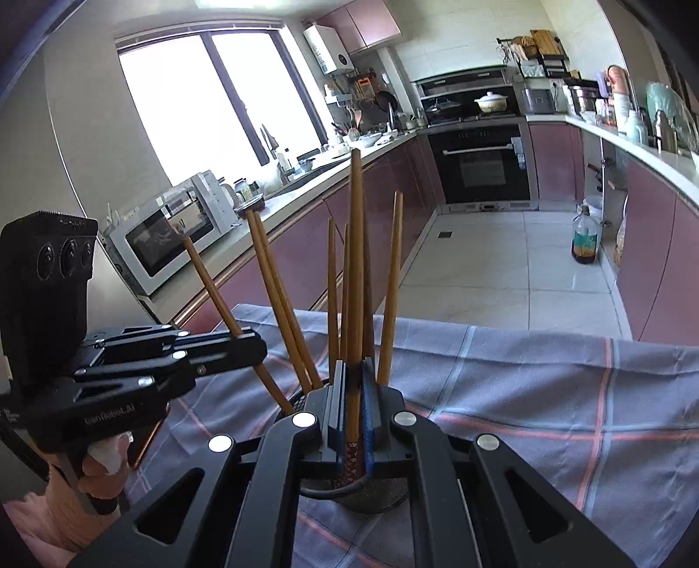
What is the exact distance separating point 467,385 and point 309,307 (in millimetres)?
799

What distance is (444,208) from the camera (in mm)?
2191

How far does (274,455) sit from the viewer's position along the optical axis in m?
0.06

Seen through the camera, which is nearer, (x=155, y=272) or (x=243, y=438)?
(x=243, y=438)

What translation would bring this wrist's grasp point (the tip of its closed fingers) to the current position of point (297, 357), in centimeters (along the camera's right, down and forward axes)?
(-3.4, -0.3, 3.2)

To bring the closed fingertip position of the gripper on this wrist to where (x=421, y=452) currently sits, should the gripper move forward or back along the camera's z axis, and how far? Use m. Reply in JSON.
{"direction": "back", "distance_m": 0.067}

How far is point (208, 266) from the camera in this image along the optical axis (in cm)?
65.2

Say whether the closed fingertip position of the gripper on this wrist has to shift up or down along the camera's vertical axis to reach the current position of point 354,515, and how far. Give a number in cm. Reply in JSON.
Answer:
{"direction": "down", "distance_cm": 14.6}

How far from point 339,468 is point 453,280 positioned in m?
1.57

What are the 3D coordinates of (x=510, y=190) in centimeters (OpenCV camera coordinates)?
(128.8, -91.1, 176.2)

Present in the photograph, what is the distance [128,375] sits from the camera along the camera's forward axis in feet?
0.26

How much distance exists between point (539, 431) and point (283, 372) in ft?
1.02

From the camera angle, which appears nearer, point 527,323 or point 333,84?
point 527,323

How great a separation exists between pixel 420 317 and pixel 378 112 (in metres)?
2.02

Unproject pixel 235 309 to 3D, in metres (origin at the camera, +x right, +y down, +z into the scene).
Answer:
(-0.251, 0.014, 0.545)

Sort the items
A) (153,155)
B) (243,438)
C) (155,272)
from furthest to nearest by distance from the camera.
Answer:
1. (153,155)
2. (155,272)
3. (243,438)

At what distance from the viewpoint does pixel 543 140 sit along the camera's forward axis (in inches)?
51.83

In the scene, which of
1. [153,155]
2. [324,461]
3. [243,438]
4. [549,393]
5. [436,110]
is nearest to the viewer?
[324,461]

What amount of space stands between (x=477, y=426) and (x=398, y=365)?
0.373 feet

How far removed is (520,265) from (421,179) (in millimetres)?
1034

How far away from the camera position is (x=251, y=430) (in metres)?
0.29

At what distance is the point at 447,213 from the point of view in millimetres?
2206

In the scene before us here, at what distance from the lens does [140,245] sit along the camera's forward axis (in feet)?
2.08

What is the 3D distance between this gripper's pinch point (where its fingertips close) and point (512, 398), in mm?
169

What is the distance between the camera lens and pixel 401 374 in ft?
0.91

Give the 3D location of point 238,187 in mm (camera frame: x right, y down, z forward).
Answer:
(-607, -620, 1257)

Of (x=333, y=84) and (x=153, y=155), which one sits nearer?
(x=153, y=155)
